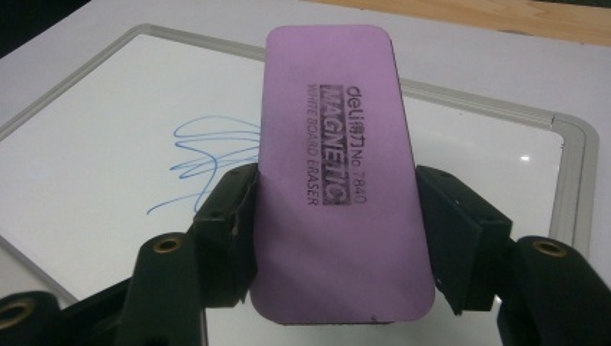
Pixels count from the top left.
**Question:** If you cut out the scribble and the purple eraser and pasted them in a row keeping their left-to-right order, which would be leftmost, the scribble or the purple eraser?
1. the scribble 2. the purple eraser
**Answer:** 1

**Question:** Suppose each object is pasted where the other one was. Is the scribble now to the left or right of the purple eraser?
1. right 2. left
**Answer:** 1

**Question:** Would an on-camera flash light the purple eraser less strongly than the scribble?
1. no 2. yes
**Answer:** 1

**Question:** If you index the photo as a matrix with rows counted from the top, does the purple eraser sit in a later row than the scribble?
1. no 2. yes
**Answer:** 2

